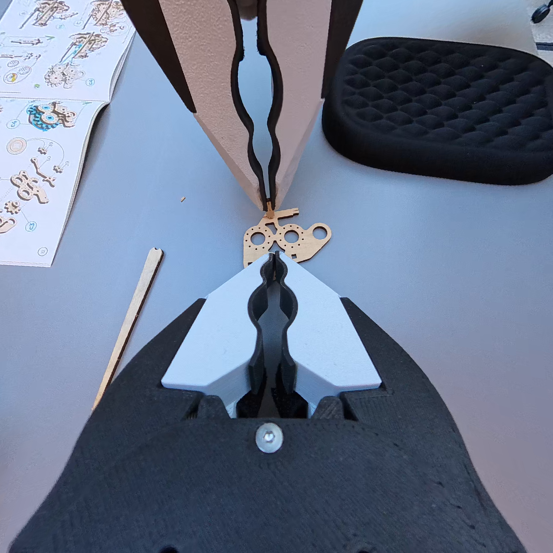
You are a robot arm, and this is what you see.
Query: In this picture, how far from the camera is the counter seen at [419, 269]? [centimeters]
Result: around 15.6 centimeters
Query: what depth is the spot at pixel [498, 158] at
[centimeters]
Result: around 16.0 centimeters
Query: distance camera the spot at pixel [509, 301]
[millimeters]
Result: around 148 millimeters
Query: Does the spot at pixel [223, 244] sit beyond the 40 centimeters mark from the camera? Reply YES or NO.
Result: NO
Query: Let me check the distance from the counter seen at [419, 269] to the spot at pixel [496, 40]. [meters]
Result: around 0.258 meters
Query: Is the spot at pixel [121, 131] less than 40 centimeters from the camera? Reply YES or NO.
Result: YES
